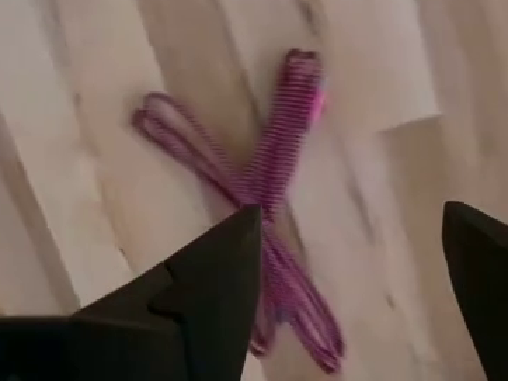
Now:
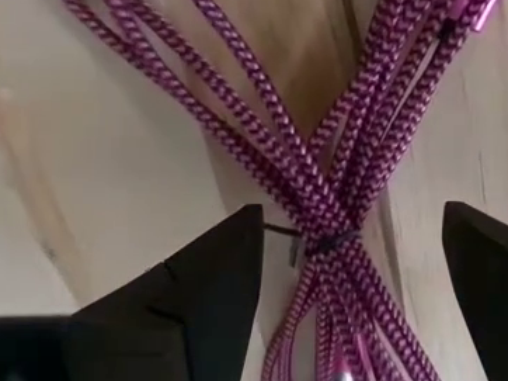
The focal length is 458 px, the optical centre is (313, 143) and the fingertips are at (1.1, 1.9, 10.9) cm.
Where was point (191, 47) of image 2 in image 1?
[192, 143]
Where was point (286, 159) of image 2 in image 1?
[234, 187]
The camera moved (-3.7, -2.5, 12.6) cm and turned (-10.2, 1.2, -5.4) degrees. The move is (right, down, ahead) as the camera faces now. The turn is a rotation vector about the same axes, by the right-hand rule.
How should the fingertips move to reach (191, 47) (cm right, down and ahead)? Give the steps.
Same point in image 1: (192, 143)
Lens distortion: small
Corrected for the turn = (192, 143) rotated by (10.2, -1.2, 5.4) degrees = (184, 48)
Shift in x = 184 - 191 = -7 px, too small to triangulate
Estimated depth ~ 10.3 cm
Right of the camera = (x - centre x) * depth / focal length = (191 - 313) * 10.3 / 458 = -2.7 cm
Down from the camera = (y - centre y) * depth / focal length = (47 - 143) * 10.3 / 458 = -2.2 cm
From the fingertips = (right, down, depth) - fingertips = (-2.7, -2.2, 10.3) - (1.1, 1.9, 10.9) = (-3.8, -4.1, -0.6) cm
Between the fingers? no
